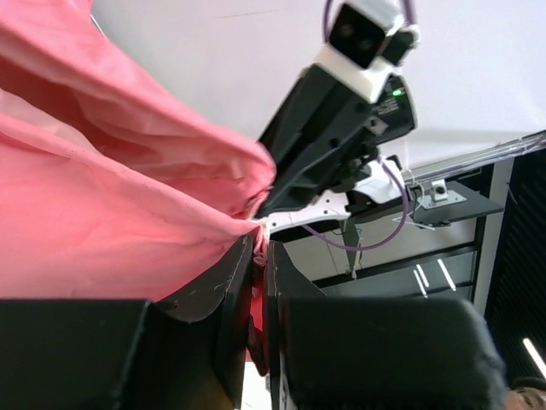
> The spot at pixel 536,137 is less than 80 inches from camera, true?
Yes.
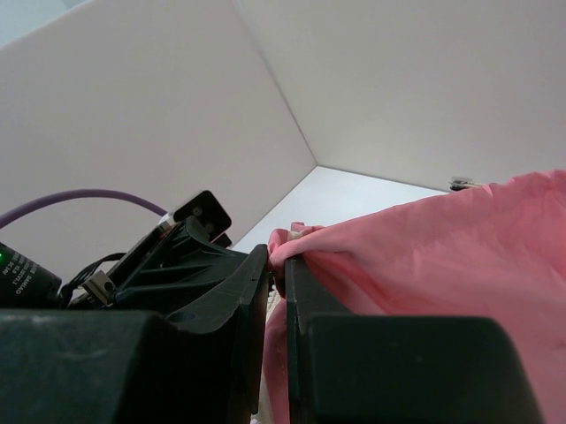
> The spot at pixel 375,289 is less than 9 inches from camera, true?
Yes.
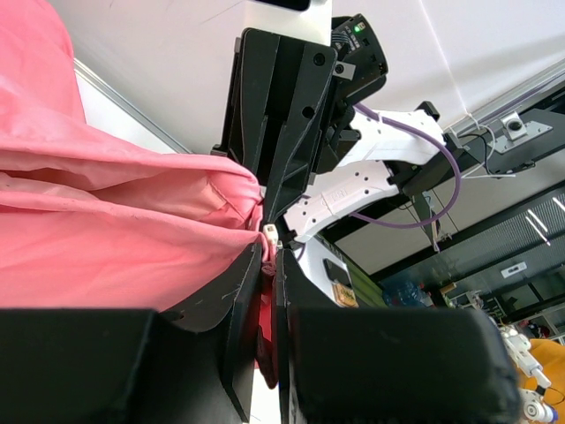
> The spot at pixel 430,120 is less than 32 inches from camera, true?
Yes.
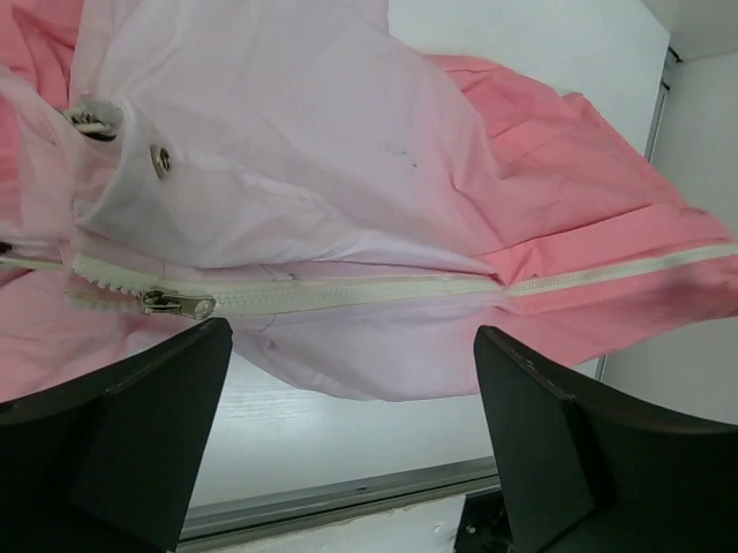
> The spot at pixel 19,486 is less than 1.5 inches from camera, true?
No.
